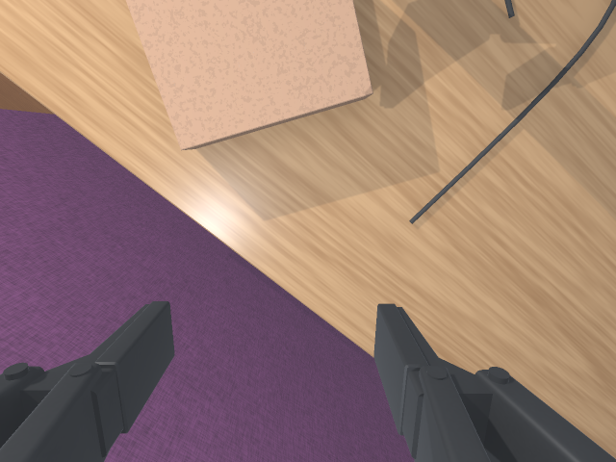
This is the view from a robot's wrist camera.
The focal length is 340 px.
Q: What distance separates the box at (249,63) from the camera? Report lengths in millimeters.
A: Around 302 millimeters
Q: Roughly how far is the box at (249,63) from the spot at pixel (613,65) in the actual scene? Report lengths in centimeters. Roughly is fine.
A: Around 37 centimeters
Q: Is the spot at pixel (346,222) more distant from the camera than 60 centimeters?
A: No
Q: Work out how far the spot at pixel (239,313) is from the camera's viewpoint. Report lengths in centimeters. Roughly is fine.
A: Around 97 centimeters
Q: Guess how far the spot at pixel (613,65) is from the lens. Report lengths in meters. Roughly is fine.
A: Around 0.35 meters
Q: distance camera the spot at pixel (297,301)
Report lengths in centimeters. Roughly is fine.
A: Around 134 centimeters
